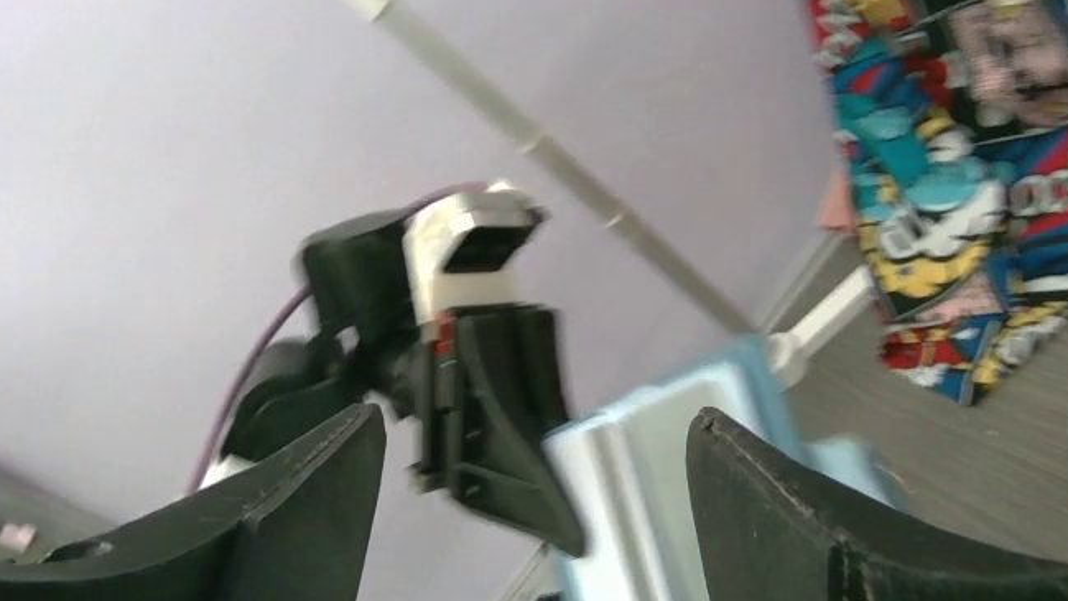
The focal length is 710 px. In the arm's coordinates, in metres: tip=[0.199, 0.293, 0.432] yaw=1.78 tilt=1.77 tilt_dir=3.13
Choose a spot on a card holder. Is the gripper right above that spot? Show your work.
Card holder: pixel (662, 507)
Where the gripper would land: below the picture
Error right in the picture ≈ -0.052 m
Error up in the picture ≈ 0.086 m
Picture right, in the arm's axes = (cos(yaw), sin(yaw)) = (cos(1.78), sin(1.78)) = (-0.208, 0.978)
Picture up, in the arm's axes = (-sin(yaw), cos(yaw)) = (-0.978, -0.208)
Move = error right × picture right + error up × picture up = -0.052 × (-0.208, 0.978) + 0.086 × (-0.978, -0.208) = (-0.073, -0.069) m
New position = tip + move = (0.199, 0.293) + (-0.073, -0.069) = (0.126, 0.224) m
Distance to move = √((-0.073)² + (-0.069)²) = 0.100 m
Lined up (within 0.02 m)? 0.100 ≥ 0.02, so no
